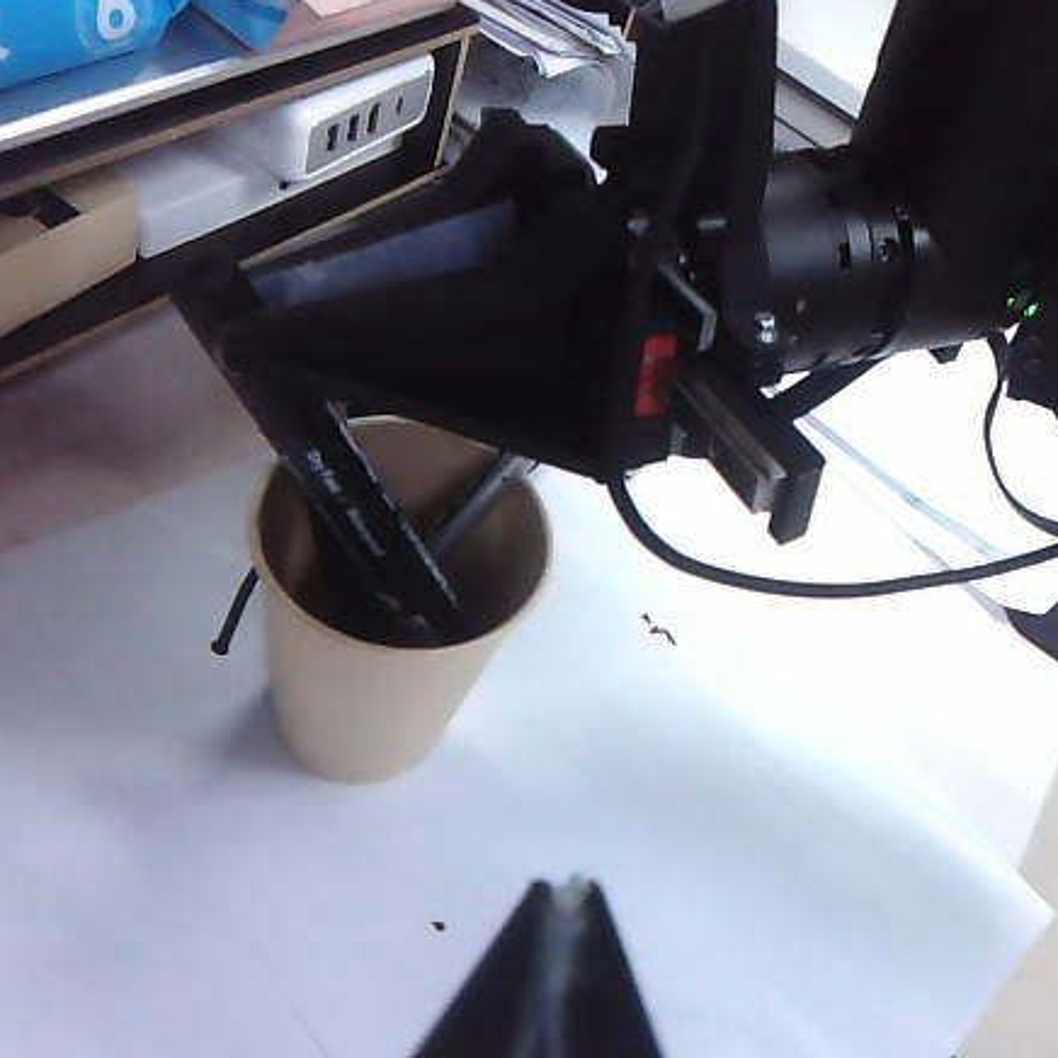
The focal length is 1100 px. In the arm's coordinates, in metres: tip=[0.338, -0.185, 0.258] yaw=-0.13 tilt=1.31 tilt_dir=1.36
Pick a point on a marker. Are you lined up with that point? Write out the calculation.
Marker: pixel (362, 513)
Where the gripper would land if lowered straight down: below the image
Error right in the image ≈ -0.036 m
Error up in the image ≈ 0.135 m
Image right, in the arm's axes = (cos(yaw), sin(yaw)) = (cos(-0.13), sin(-0.13)) = (0.992, -0.130)
Image up, in the arm's axes = (-sin(yaw), cos(yaw)) = (0.130, 0.992)
Move = error right × image right + error up × image up = -0.036 × (0.992, -0.130) + 0.135 × (0.130, 0.992) = (-0.018, 0.139) m
Goal = tip + move = (0.338, -0.185) + (-0.018, 0.139) = (0.320, -0.046) m
Length of the move = √((-0.018)² + 0.139²) = 0.140 m
Lined up (within 0.02 m)? 0.140 ≥ 0.02, so no
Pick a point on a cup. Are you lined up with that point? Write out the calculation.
Cup: pixel (391, 680)
Where the gripper would land if lowered straight down: below the image
Error right in the image ≈ -0.022 m
Error up in the image ≈ 0.118 m
Image right, in the arm's axes = (cos(yaw), sin(yaw)) = (cos(-0.13), sin(-0.13)) = (0.992, -0.130)
Image up, in the arm's axes = (-sin(yaw), cos(yaw)) = (0.130, 0.992)
Move = error right × image right + error up × image up = -0.022 × (0.992, -0.130) + 0.118 × (0.130, 0.992) = (-0.006, 0.120) m
Goal = tip + move = (0.338, -0.185) + (-0.006, 0.120) = (0.332, -0.065) m
Length of the move = √((-0.006)² + 0.120²) = 0.120 m
Lined up (within 0.02 m)? 0.120 ≥ 0.02, so no
